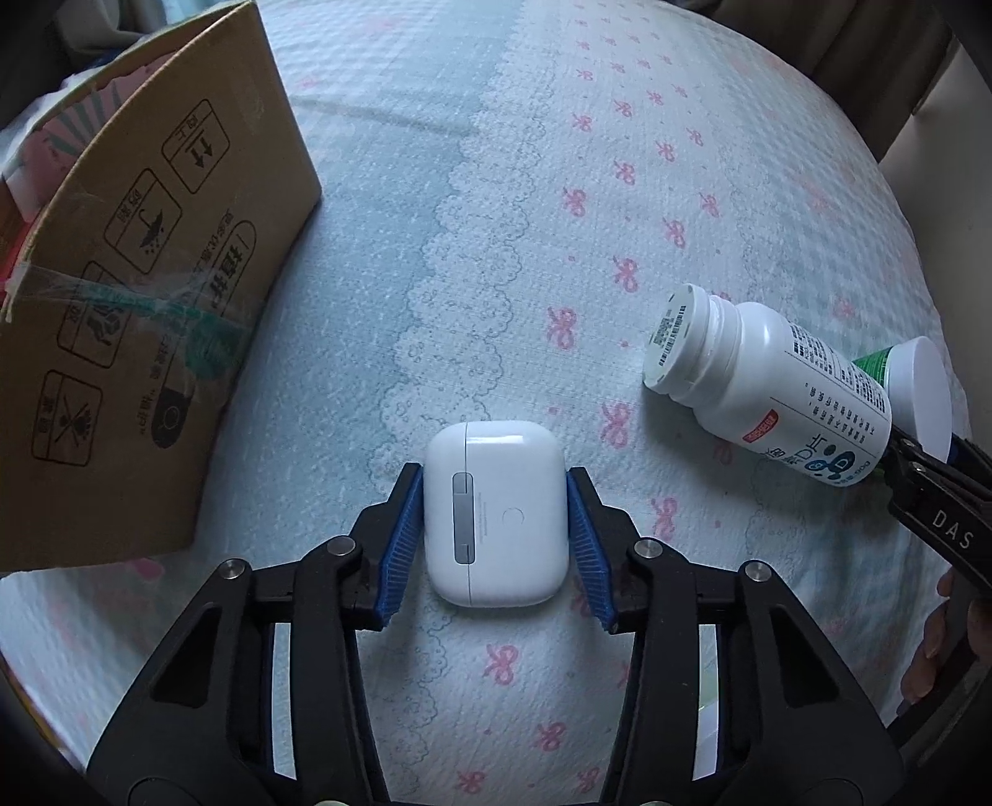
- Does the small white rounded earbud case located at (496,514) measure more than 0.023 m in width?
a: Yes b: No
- a
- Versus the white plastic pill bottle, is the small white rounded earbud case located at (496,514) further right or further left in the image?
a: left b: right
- a
